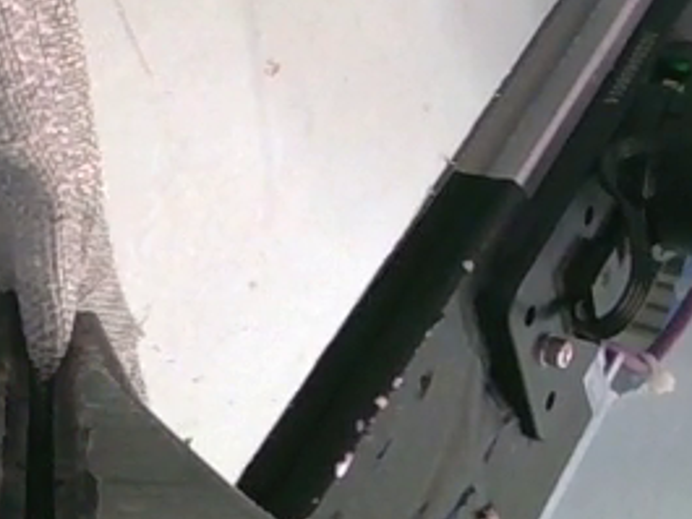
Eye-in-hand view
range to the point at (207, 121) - 21.2 centimetres.
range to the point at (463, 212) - 32.0 centimetres.
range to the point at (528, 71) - 33.1 centimetres.
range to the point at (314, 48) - 23.6 centimetres.
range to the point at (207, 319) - 22.7 centimetres.
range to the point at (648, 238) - 38.6 centimetres.
